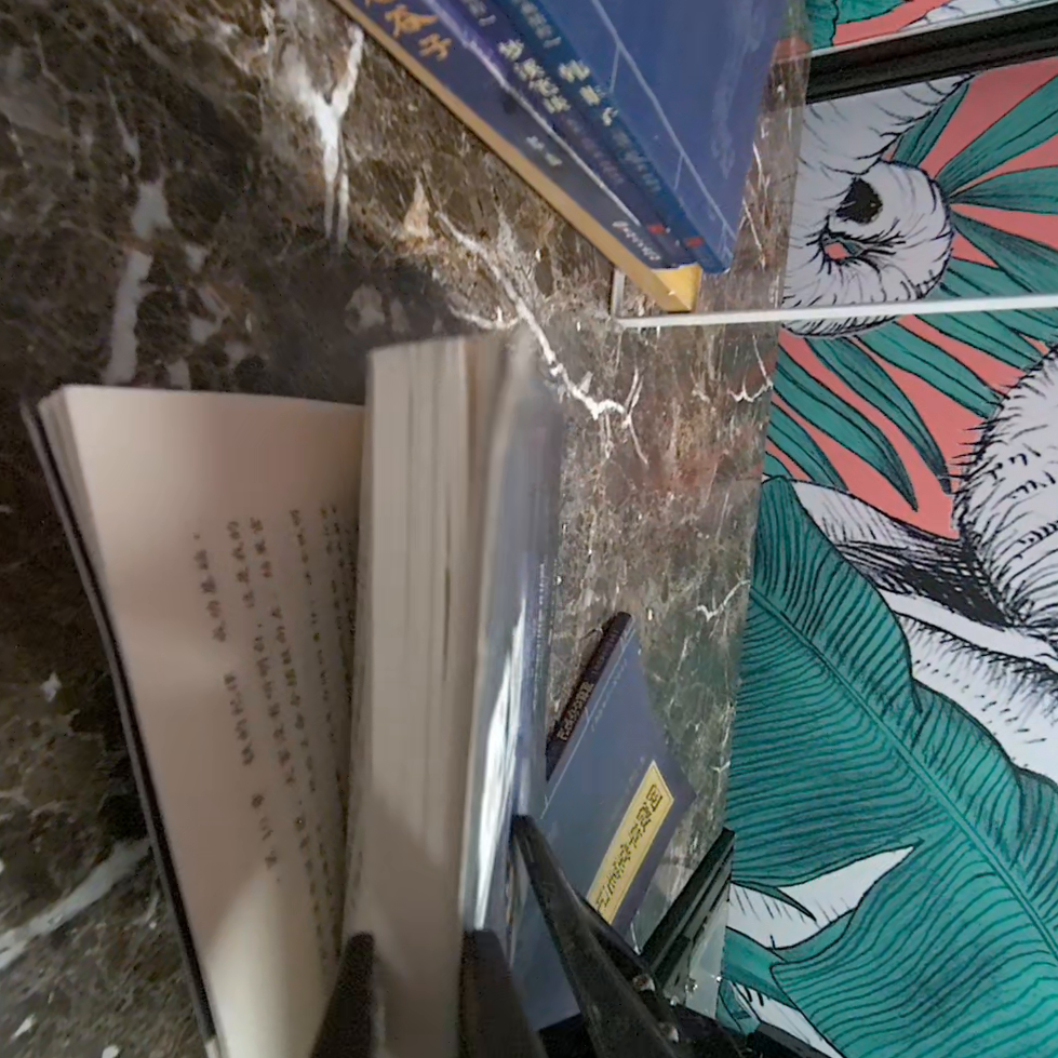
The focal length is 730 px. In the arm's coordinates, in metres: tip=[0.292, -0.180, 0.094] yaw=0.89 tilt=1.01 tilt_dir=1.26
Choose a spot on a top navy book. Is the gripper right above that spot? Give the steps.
Top navy book: at (669, 2)
Spot straight below the gripper: (197, 871)
Gap right in the image ≈ 0.111 m
Gap up in the image ≈ 0.154 m
Image right, in the arm's axes = (cos(yaw), sin(yaw)) = (cos(0.89), sin(0.89)) = (0.629, 0.777)
Image up, in the arm's axes = (-sin(yaw), cos(yaw)) = (-0.777, 0.629)
Move = gap right × image right + gap up × image up = 0.111 × (0.629, 0.777) + 0.154 × (-0.777, 0.629) = (-0.050, 0.183) m
New position = tip + move = (0.292, -0.180) + (-0.050, 0.183) = (0.242, 0.003) m
Length of the move = √((-0.050)² + 0.183²) = 0.190 m
Lined up (within 0.02 m)? 0.190 ≥ 0.02, so no
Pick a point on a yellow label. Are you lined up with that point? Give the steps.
Yellow label: at (654, 800)
Spot straight below the gripper: (197, 871)
Gap right in the image ≈ 0.328 m
Gap up in the image ≈ -0.128 m (as if seen from straight overhead; perspective puts the point's pixel above the landing spot)
Image right, in the arm's axes = (cos(yaw), sin(yaw)) = (cos(0.89), sin(0.89)) = (0.629, 0.777)
Image up, in the arm's axes = (-sin(yaw), cos(yaw)) = (-0.777, 0.629)
Move = gap right × image right + gap up × image up = 0.328 × (0.629, 0.777) + (-0.128) × (-0.777, 0.629) = (0.306, 0.174) m
New position = tip + move = (0.292, -0.180) + (0.306, 0.174) = (0.598, -0.006) m
Length of the move = √(0.306² + 0.174²) = 0.352 m
Lined up (within 0.02 m)? 0.352 ≥ 0.02, so no
